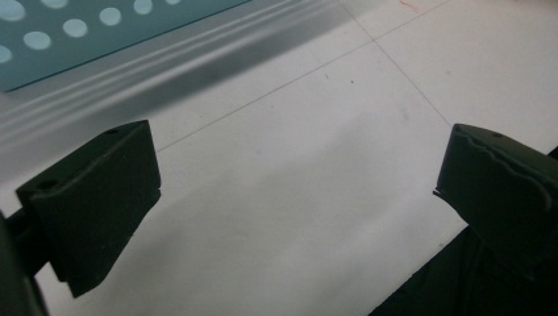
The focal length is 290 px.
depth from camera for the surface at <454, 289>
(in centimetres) roughly 12.5 cm
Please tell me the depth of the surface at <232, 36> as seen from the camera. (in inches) roughly 6.3 in
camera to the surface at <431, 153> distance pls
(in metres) roughly 0.148 m
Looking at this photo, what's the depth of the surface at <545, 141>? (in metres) roughly 0.159 m
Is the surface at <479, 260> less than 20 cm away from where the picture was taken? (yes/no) yes
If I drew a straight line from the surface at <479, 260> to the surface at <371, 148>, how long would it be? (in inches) roughly 2.7 in
